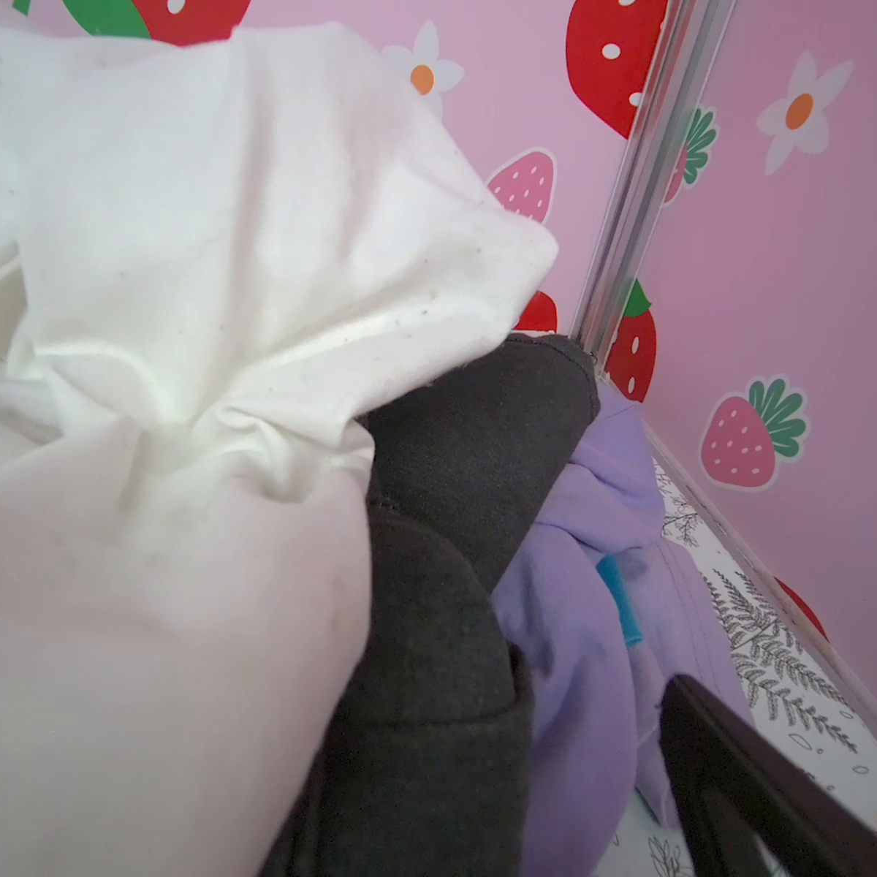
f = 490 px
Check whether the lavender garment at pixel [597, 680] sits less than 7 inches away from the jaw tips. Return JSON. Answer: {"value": true}
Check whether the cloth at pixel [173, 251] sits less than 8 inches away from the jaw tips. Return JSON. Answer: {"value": true}
